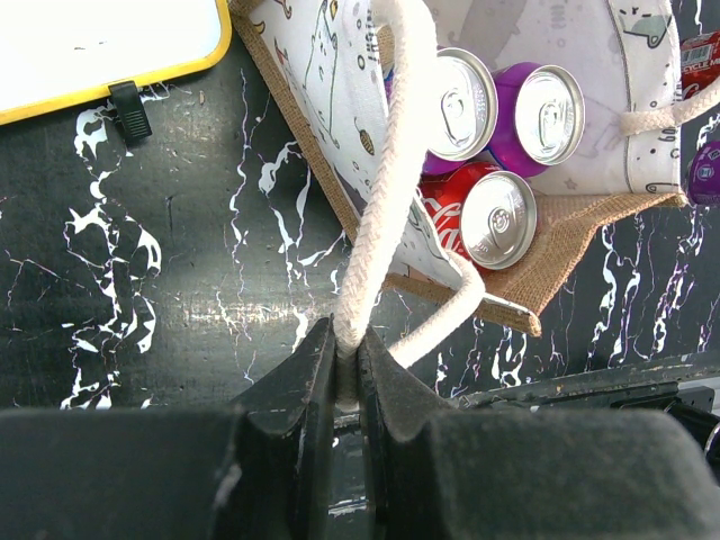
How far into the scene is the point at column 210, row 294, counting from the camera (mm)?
about 293mm
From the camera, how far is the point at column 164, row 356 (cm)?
about 28.7cm
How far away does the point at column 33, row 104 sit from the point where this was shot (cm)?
about 21.5cm
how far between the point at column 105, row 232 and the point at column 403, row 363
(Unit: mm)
about 203mm
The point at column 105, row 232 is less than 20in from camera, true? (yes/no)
yes
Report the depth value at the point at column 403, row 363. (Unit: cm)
about 16.0cm
